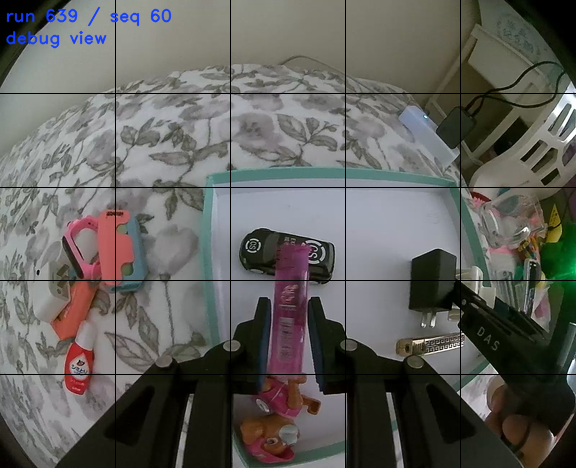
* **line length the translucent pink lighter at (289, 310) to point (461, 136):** 34.2 centimeters.
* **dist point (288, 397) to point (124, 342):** 14.0 centimeters.
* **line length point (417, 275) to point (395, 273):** 2.2 centimeters.
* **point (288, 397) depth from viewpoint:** 12.1 centimeters.
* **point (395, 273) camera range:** 18.9 centimeters.
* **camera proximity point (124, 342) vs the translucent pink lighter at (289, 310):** The translucent pink lighter at (289, 310).
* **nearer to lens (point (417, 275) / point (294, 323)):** Point (294, 323).
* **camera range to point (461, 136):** 22.1 centimeters.
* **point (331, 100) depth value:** 27.4 centimeters.
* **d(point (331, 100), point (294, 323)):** 31.1 centimeters.
